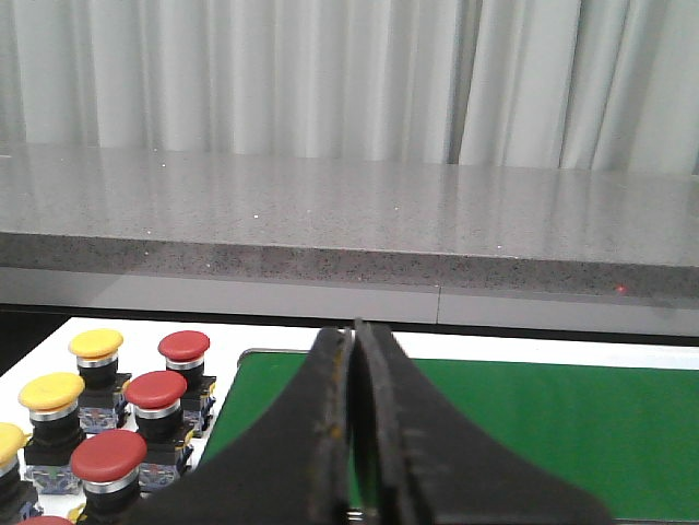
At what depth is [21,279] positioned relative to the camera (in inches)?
23.89

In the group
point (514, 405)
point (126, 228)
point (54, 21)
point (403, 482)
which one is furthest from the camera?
point (54, 21)

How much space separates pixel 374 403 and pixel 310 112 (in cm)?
111.3

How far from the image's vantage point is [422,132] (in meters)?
1.153

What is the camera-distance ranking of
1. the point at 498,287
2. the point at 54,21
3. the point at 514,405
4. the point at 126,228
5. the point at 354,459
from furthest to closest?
the point at 54,21
the point at 126,228
the point at 498,287
the point at 514,405
the point at 354,459

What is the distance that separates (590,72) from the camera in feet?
3.574

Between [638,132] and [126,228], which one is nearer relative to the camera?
[126,228]

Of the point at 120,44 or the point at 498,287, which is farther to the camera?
the point at 120,44

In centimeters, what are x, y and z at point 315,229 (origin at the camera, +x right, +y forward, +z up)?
(-4.2, 64.1, 1.1)

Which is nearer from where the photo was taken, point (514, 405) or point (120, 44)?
point (514, 405)

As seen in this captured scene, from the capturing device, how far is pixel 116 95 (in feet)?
3.770

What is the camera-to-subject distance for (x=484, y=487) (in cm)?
6.1

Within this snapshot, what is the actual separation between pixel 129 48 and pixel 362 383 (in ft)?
3.890

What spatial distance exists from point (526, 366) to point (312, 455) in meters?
0.368

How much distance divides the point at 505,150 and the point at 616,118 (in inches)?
8.94

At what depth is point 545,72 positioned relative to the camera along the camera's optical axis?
3.586 ft

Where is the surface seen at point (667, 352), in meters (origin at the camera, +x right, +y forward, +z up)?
(0.338, 0.575, -0.122)

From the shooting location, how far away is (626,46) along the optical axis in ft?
3.495

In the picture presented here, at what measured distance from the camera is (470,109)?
112.7 cm

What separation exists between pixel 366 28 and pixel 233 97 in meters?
0.315

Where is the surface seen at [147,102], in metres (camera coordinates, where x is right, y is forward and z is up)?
(-0.434, 1.156, 0.291)

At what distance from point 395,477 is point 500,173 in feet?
3.507

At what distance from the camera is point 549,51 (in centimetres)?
108.1
